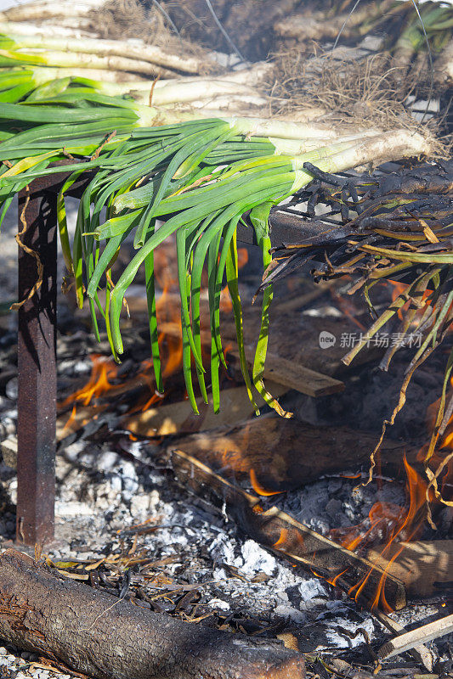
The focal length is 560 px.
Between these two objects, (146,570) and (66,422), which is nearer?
(146,570)

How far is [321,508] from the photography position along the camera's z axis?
2.90m

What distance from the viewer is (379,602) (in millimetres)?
2326

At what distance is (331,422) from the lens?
346cm

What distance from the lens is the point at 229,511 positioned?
9.97 feet

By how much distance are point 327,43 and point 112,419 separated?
341cm

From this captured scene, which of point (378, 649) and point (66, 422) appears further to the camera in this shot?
point (66, 422)

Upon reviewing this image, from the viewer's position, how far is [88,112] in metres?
2.69

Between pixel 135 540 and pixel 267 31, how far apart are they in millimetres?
4081

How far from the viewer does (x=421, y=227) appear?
1.75m

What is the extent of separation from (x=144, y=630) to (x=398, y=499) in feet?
4.84

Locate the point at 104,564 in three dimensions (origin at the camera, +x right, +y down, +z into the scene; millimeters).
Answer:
(-586, 1081, 2689)

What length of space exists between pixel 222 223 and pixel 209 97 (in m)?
2.07

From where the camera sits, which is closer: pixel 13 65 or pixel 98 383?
pixel 13 65

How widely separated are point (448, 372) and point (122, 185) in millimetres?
1329

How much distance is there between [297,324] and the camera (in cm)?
415

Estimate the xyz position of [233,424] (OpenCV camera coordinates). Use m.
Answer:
(0.04, 0.54, 3.53)

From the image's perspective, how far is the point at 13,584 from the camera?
2152 mm

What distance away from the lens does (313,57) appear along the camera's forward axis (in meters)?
4.39

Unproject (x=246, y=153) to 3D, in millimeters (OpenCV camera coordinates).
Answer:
(87, -798, 2402)

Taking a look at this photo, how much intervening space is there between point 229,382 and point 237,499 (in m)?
0.99

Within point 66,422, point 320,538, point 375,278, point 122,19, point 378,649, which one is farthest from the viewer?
point 122,19

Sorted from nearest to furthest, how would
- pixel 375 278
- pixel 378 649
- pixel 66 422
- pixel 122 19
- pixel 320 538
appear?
pixel 375 278
pixel 378 649
pixel 320 538
pixel 66 422
pixel 122 19
